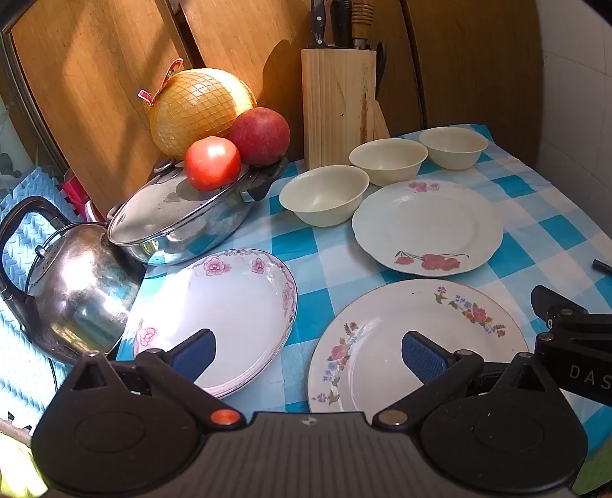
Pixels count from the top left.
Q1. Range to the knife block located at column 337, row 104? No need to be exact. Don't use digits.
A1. three hundred eighty-nine millimetres

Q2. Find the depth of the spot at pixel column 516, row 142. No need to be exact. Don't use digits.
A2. five hundred fifteen millimetres

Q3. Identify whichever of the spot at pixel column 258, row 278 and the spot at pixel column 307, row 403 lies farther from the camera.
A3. the spot at pixel column 258, row 278

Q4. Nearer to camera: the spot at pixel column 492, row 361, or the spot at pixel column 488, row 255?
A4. the spot at pixel column 492, row 361

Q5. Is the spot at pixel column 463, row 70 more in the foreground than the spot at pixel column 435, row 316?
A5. no

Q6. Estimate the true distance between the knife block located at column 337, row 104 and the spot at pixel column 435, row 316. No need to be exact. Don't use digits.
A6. three hundred forty-three millimetres

